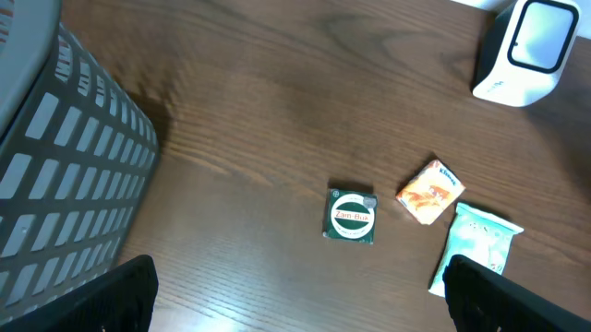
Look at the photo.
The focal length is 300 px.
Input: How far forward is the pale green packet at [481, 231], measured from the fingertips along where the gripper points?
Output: I'd say 24.2 cm.
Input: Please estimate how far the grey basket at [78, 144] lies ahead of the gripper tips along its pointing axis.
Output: Approx. 12.1 cm.
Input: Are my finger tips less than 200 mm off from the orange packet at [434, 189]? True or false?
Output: false
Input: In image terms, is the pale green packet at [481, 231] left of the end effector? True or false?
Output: false
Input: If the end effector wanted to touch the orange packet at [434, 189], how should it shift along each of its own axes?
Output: It's 18.1 cm to the right, 12.8 cm down and 26.9 cm forward.
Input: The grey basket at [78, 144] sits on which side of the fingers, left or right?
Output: Should be left.
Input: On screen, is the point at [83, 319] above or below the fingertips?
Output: In the frame, the point at [83, 319] is below the fingertips.
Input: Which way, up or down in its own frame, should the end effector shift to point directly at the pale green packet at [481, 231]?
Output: Move the gripper down.
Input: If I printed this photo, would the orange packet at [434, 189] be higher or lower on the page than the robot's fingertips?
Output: In the photo, the orange packet at [434, 189] appears higher than the robot's fingertips.
